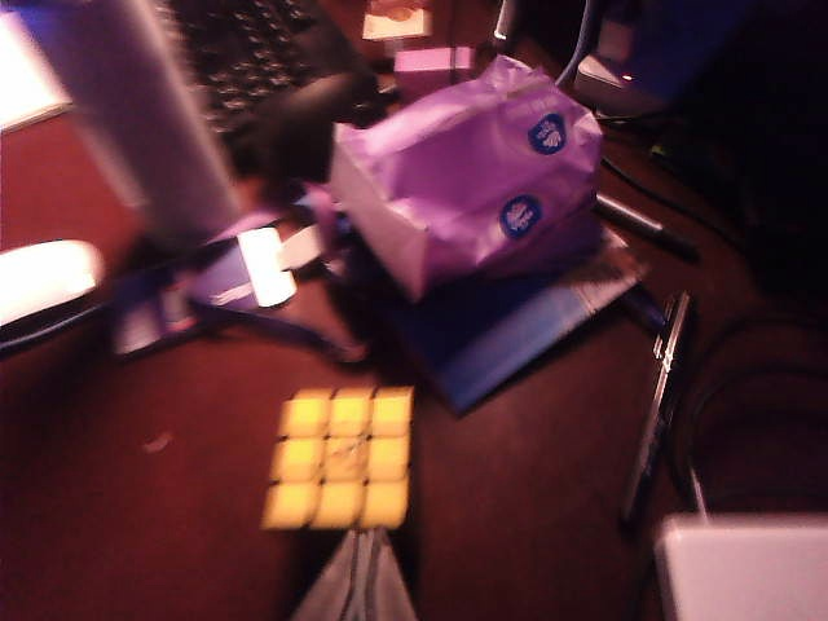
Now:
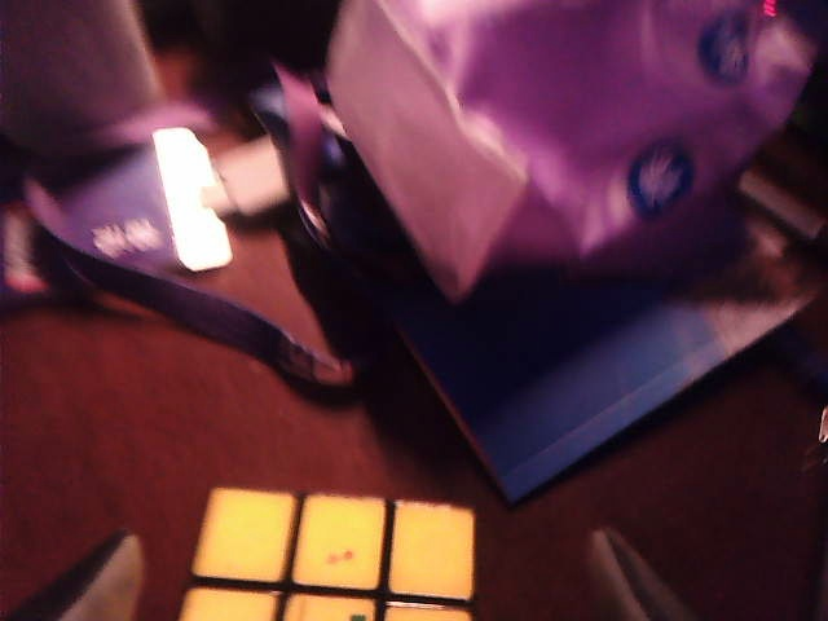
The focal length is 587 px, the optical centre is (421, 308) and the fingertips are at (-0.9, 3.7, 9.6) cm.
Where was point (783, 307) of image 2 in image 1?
[628, 278]
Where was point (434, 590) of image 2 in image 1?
[390, 431]
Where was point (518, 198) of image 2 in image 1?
[425, 242]
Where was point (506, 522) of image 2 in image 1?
[455, 426]
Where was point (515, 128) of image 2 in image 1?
[423, 204]
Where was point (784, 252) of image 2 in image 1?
[630, 244]
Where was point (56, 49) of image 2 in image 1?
[180, 193]
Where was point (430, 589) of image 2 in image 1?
[388, 431]
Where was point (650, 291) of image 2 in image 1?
[538, 281]
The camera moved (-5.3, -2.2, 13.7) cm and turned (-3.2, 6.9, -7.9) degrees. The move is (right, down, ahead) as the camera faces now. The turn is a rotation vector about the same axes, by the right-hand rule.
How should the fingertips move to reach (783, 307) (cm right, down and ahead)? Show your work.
Match in image 1: (628, 278)
Lens distortion: small
With the camera's turn undone = (628, 278) rotated by (3.2, -6.9, 7.9) degrees = (556, 270)
Shift in x = 556 − 783 = -227 px
Pixels from centre = 556 − 421 = 135 px
Depth = (focal length × move right − pixels from centre × move ahead) / shift = (587 × (-5.3) − 135 × 13.7) / (-227) = (-3111.1 − 1849.5) / (-227) = -4960.6 / (-227) = 21.9 cm
Right of the camera = (x − centre x) × depth / focal length = (783 − 421) × 21.9 / 587 = 13.5 cm
Down from the camera = (y − centre y) × depth / focal length = (307 − 308) × 21.9 / 587 = 0.0 cm
From the fingertips = (right, down, depth) − fingertips = (13.5, 0.0, 21.9) − (-0.9, 3.7, 9.6) = (14.4, -3.7, 12.3) cm
Would closing now pinch that exact spot? no
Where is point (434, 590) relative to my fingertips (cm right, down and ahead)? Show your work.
Match in image 1: (390, 431)
Lens distortion: small
With the camera's turn undone = (390, 431) rotated by (3.2, -6.9, 7.9) degrees = (305, 388)
Shift in y = 388 − 590 = -202 px
Pixels from centre = 388 − 308 = 80 px
Depth = (focal length × move down − pixels from centre × move ahead) / shift = (587 × (-2.2) − 80 × 13.7) / (-202) = (-1291.4 − 1096) / (-202) = -2387.4 / (-202) = 11.8 cm
Right of the camera = (x − centre x) × depth / focal length = (434 − 421) × 11.8 / 587 = 0.3 cm
Down from the camera = (y − centre y) × depth / focal length = (590 − 308) × 11.8 / 587 = 5.7 cm
From the fingertips = (right, down, depth) − fingertips = (0.3, 5.7, 11.8) − (-0.9, 3.7, 9.6) = (1.2, 2.0, 2.2) cm
Would closing now pinch that exact spot? no
